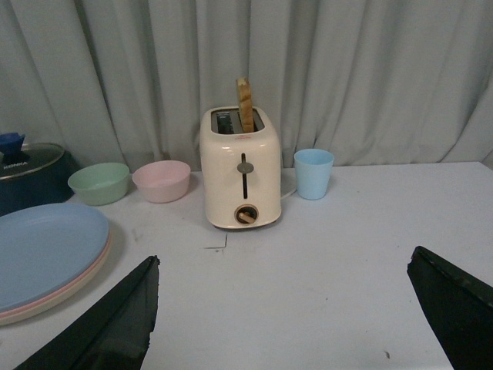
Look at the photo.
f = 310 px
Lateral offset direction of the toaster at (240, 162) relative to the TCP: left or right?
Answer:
left
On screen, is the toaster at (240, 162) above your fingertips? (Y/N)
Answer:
Y
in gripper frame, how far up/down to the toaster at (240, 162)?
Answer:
down: 12.7 centimetres
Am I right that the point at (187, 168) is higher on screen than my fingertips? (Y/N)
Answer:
Y
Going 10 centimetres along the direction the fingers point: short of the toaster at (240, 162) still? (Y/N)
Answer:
Y
